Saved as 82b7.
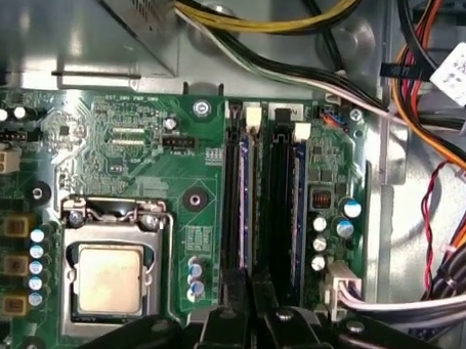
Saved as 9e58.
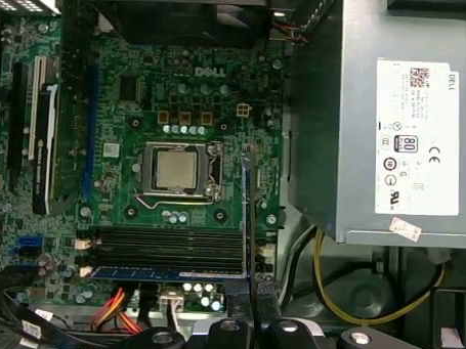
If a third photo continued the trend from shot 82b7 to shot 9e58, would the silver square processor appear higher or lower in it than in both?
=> Higher.
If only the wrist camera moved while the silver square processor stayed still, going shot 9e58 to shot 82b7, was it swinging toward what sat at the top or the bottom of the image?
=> The top.
